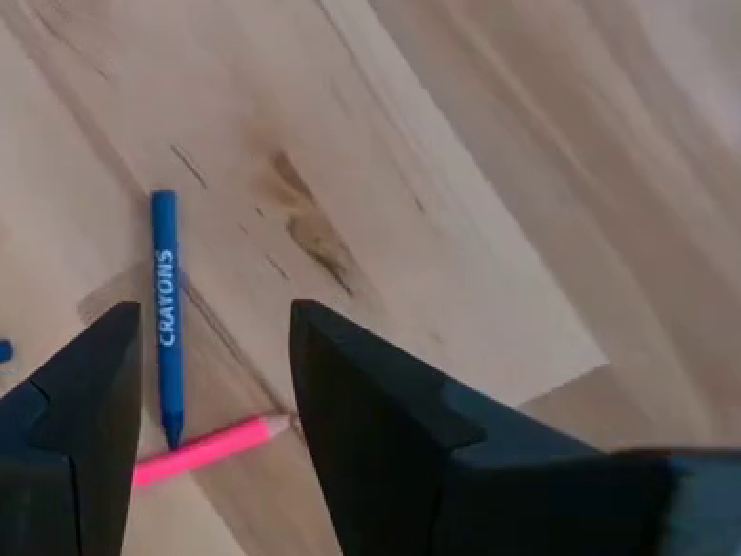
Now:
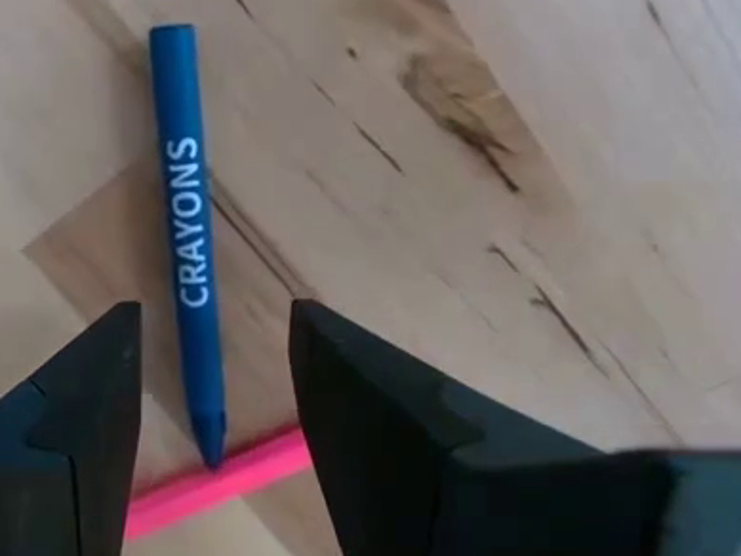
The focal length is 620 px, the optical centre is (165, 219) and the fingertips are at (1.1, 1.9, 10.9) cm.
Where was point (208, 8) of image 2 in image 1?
[183, 182]
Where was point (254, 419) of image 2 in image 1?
[202, 421]
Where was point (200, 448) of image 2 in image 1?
[167, 438]
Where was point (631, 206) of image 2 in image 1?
[418, 309]
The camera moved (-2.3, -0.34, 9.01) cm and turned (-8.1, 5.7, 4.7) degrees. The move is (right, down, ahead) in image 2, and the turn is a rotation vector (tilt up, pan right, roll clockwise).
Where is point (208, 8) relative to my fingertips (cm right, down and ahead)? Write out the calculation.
Match in image 1: (183, 182)
Lens distortion: small
With the camera's turn undone = (183, 182) rotated by (8.1, -5.7, -4.7) degrees = (114, 94)
Parallax in x = 114 - 208 = -94 px
Pixels from centre = 114 - 165 = -51 px
Depth = (focal length * move right - pixels from centre * move ahead) / parallax = (620 * (-2.3) - (-51) * 9.01) / (-94) = (-1426 - (-459.51)) / (-94) = -966.49 / (-94) = 10.3 cm
Right of the camera = (x - centre x) * depth / focal length = (208 - 165) * 10.3 / 620 = 0.7 cm
Down from the camera = (y - centre y) * depth / focal length = (8 - 219) * 10.3 / 620 = -3.5 cm
From the fingertips = (right, down, depth) - fingertips = (0.7, -3.5, 10.3) - (1.1, 1.9, 10.9) = (-0.4, -5.4, -0.6) cm
Between the fingers? no
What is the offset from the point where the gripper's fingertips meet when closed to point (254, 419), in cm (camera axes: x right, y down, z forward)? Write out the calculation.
Match in image 1: (202, 421)
Lens distortion: small
With the camera's turn undone = (202, 421) rotated by (8.1, -5.7, -4.7) degrees = (152, 326)
Parallax in x = 152 - 254 = -102 px
Pixels from centre = 152 - 165 = -13 px
Depth = (focal length * move right - pixels from centre * move ahead) / parallax = (620 * (-2.3) - (-13) * 9.01) / (-102) = (-1426 - (-117.13)) / (-102) = -1308.87 / (-102) = 12.8 cm
Right of the camera = (x - centre x) * depth / focal length = (254 - 165) * 12.8 / 620 = 1.8 cm
Down from the camera = (y - centre y) * depth / focal length = (419 - 219) * 12.8 / 620 = 4.1 cm
From the fingertips = (right, down, depth) - fingertips = (1.8, 4.1, 12.8) - (1.1, 1.9, 10.9) = (0.7, 2.2, 1.9) cm
Between the fingers? no
